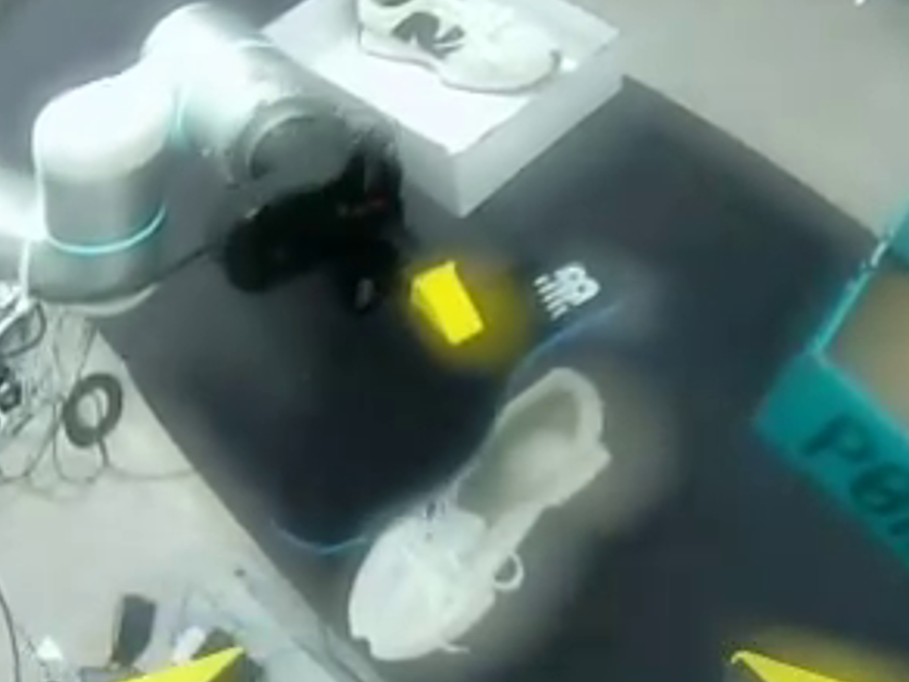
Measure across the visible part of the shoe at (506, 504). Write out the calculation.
Physical size ≈ 27.6 cm
Opposite edges: (365, 646), (603, 408)
Size in pixels = √((603 − 365)² + (646 − 408)²) = 337 px
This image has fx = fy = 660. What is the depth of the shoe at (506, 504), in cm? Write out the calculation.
Depth = focal length × physical size ÷ size in pixels = 660 × 27.6 ÷ 337 = 54.1 cm
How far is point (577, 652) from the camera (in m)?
0.549
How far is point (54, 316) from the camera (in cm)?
158.7
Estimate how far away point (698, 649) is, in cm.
54.3
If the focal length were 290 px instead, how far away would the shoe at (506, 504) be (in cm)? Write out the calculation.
Depth = focal length × physical size ÷ size in pixels = 290 × 27.6 ÷ 337 = 23.8 cm
